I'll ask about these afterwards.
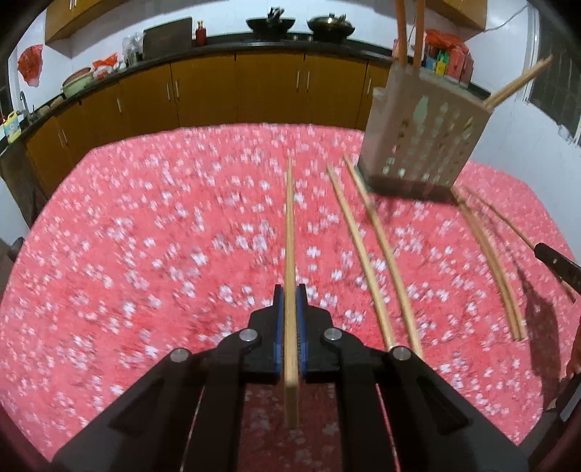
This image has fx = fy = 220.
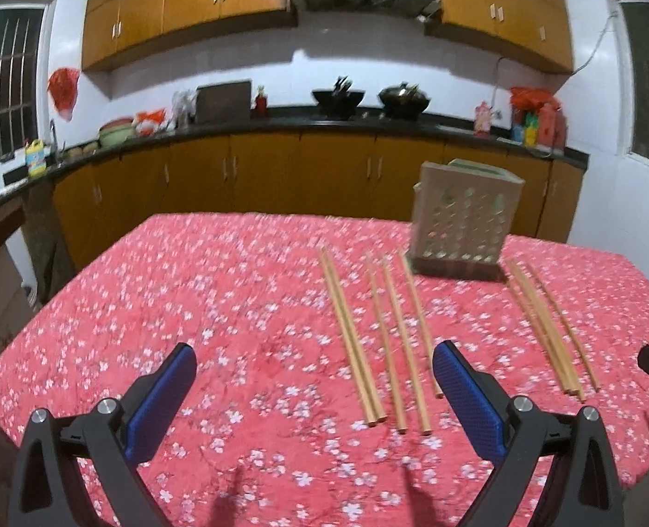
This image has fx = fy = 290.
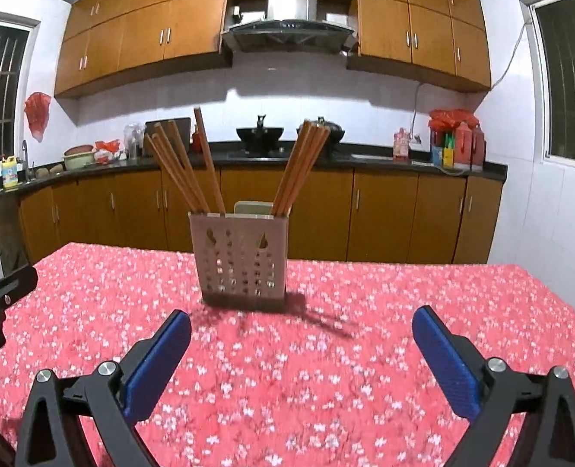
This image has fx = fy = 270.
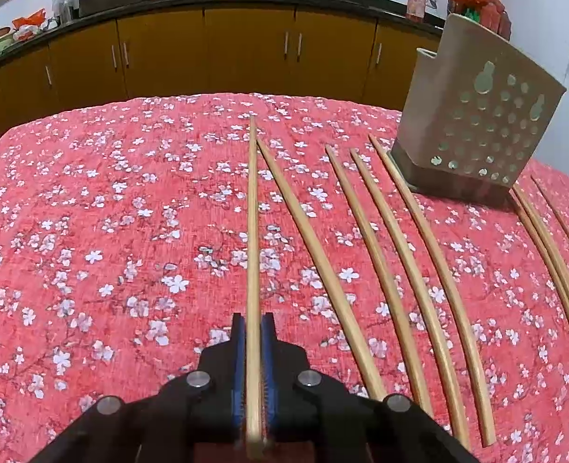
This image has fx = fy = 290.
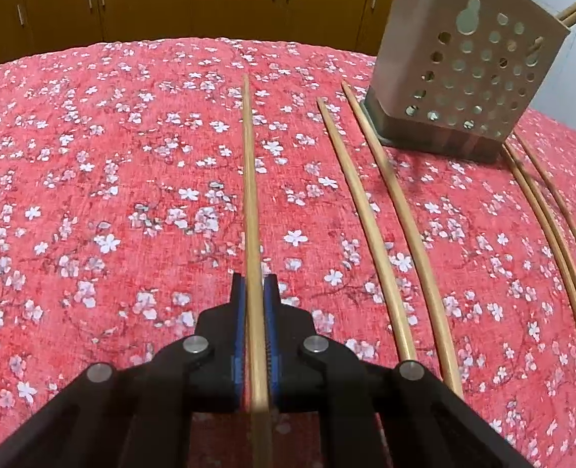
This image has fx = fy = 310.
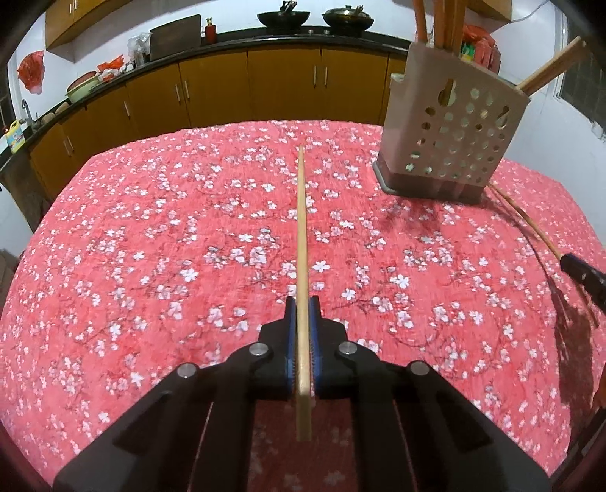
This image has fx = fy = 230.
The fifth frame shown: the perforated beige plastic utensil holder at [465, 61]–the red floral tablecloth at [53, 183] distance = 26.7 centimetres
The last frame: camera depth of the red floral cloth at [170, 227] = 17.6 centimetres
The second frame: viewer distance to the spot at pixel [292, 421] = 18.3 centimetres
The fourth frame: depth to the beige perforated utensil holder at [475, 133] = 17.7 centimetres
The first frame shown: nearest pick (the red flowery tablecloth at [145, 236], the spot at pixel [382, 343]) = the spot at pixel [382, 343]
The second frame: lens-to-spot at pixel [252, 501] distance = 12.6 centimetres
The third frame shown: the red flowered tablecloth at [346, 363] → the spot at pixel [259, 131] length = 150.4 centimetres
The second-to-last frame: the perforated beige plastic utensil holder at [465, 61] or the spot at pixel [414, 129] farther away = the spot at pixel [414, 129]
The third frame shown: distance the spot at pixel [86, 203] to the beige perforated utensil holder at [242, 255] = 183.8 centimetres
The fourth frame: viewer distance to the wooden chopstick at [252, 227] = 16.2 centimetres
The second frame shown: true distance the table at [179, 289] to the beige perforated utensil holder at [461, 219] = 35.5 centimetres
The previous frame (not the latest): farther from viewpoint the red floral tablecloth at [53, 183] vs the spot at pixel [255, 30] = the spot at pixel [255, 30]
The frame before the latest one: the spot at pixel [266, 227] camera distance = 15.3 centimetres
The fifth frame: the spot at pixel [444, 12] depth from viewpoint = 12.5 centimetres
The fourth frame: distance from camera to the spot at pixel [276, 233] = 17.0 centimetres
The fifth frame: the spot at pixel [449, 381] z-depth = 11.6 centimetres
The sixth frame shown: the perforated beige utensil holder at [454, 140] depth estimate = 15.6 centimetres
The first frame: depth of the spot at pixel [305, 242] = 18.7 centimetres
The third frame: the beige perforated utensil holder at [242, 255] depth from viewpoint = 35.2 centimetres
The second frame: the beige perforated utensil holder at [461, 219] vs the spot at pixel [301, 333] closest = the spot at pixel [301, 333]
